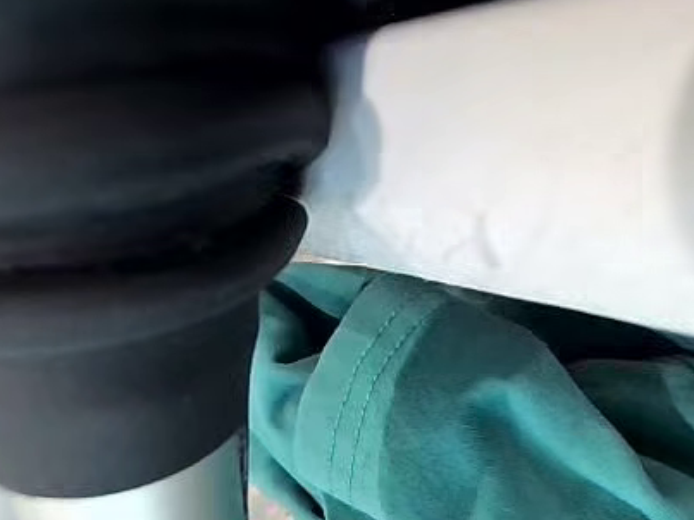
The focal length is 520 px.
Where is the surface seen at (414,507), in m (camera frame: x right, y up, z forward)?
(0.013, -0.046, 0.096)

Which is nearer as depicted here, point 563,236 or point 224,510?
point 563,236

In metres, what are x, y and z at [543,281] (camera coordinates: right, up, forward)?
(0.020, -0.002, 0.051)

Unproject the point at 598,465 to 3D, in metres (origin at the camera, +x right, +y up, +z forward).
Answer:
(0.045, -0.037, 0.089)

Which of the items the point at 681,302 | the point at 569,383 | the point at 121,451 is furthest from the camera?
the point at 569,383

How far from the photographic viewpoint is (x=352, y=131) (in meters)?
0.061

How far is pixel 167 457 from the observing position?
63 mm

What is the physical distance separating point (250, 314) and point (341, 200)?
1.8cm

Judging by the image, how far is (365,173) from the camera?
62 mm

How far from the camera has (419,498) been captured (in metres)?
0.096

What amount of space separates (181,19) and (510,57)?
1.11 inches

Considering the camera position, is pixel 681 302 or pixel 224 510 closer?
pixel 681 302

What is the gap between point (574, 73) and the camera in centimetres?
4.1

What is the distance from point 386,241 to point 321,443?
2.24 inches

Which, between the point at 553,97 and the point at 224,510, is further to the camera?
the point at 224,510

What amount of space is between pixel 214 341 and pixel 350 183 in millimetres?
24

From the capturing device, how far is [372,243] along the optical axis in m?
0.066

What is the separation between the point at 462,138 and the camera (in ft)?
0.167

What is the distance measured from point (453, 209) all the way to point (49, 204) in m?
0.036

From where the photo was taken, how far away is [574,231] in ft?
0.148

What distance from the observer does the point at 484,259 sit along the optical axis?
54mm

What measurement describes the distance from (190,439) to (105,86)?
41mm

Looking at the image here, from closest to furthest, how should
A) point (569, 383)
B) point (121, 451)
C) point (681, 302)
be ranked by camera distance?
point (681, 302) → point (121, 451) → point (569, 383)
